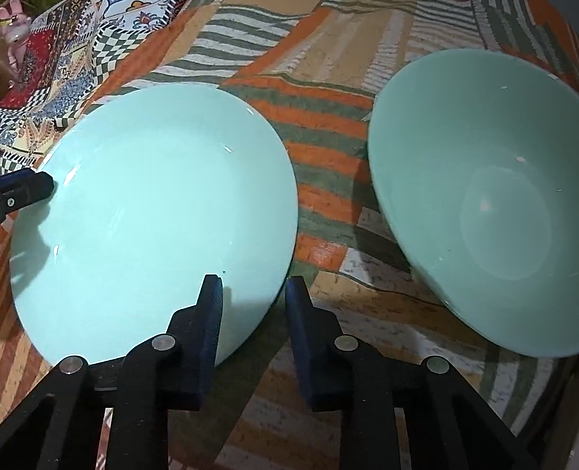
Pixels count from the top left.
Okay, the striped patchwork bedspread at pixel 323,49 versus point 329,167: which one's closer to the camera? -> point 329,167
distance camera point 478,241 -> 12.6 centimeters
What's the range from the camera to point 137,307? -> 13.3 centimeters
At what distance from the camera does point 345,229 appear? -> 13.9 centimeters
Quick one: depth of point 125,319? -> 13.0 centimeters
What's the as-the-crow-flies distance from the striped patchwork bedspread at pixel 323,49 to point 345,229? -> 15.5 centimeters
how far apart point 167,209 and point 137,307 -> 5.3 centimeters
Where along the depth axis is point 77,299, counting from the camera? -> 13.3 centimeters
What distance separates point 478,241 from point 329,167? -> 8.4 centimeters
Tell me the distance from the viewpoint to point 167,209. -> 15.1 centimeters
